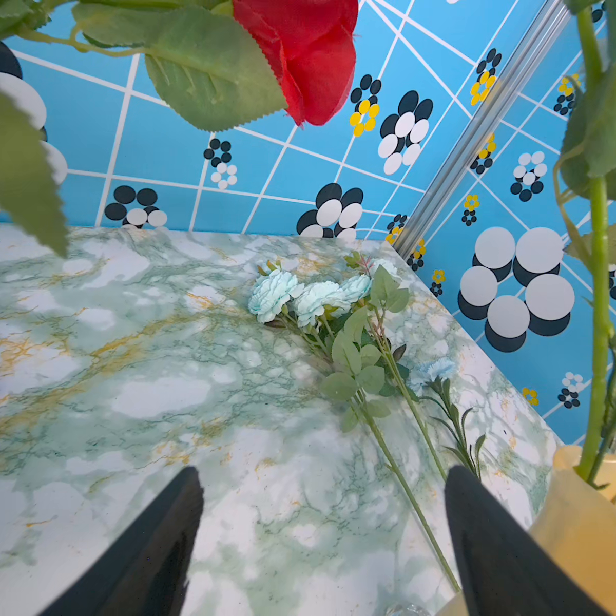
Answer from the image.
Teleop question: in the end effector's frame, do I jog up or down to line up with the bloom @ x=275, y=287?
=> Down.
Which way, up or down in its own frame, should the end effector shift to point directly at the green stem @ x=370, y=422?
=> Down.
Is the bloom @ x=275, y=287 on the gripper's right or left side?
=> Left.
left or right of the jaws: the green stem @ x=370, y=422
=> Right.
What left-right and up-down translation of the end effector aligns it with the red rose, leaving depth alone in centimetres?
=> 0.6 cm left and 11.2 cm up.
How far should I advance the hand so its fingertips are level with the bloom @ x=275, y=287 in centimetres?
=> 32.4 cm.
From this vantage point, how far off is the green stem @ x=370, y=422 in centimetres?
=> 39.8 cm.
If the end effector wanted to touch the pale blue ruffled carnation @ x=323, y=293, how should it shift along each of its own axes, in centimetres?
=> 0.8 cm right, 12.1 cm down and 33.9 cm forward.
